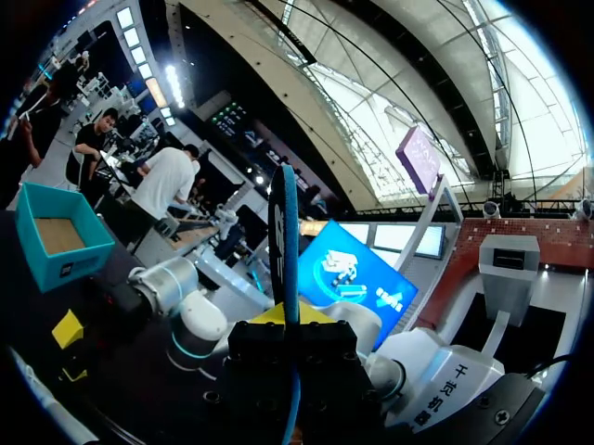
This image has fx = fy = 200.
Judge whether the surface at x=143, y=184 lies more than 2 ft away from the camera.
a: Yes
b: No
a

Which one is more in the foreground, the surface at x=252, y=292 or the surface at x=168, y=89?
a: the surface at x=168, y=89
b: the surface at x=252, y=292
b

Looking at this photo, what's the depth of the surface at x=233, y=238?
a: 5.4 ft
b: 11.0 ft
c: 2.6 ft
b

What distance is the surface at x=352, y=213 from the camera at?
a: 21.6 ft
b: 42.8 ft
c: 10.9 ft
a

